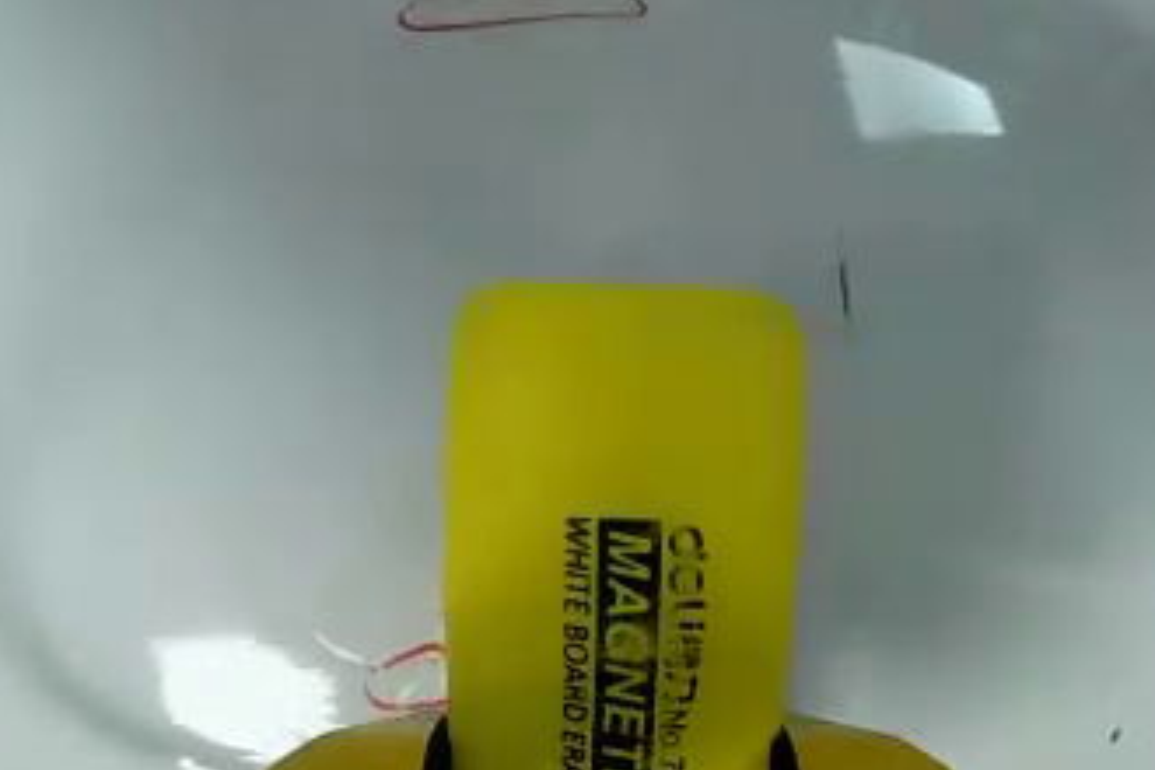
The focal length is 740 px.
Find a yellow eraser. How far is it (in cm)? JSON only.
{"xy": [624, 491], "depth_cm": 9.1}
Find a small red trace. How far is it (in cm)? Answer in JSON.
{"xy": [393, 673], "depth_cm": 14.7}
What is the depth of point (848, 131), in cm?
17.1
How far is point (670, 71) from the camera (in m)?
0.170
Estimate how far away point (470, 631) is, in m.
0.090
